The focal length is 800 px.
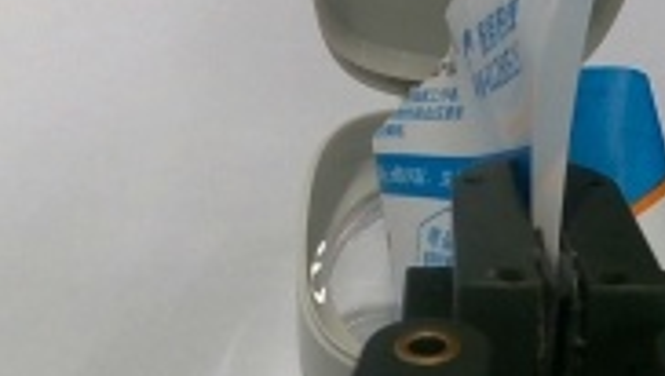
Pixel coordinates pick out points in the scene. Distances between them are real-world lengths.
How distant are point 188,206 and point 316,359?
150 millimetres

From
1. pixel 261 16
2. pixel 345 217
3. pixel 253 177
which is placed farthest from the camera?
pixel 261 16

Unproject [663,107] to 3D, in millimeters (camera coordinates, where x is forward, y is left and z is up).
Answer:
(350, -152, 38)

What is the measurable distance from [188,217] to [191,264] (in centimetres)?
2.1

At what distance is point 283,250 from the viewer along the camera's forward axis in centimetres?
30.3

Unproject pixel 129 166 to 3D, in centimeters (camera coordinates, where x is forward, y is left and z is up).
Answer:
(32.5, 7.6, 0.8)

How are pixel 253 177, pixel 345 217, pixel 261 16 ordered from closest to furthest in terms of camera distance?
pixel 345 217 < pixel 253 177 < pixel 261 16

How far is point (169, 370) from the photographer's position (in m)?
0.27

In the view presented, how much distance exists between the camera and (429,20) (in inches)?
7.89

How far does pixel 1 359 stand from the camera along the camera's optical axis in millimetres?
277

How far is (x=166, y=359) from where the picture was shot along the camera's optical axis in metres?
0.28

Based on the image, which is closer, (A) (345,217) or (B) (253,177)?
(A) (345,217)

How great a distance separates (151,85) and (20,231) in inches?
3.20

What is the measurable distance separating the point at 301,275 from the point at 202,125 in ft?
0.57

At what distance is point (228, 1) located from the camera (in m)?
0.38

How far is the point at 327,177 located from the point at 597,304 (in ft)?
0.40

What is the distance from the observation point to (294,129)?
33.7 centimetres

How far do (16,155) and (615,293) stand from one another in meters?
0.29

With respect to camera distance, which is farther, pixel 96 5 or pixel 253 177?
pixel 96 5

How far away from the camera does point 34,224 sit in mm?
308

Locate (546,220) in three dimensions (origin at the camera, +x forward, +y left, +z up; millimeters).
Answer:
(98, -27, -4)

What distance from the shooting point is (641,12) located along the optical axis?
0.39 metres
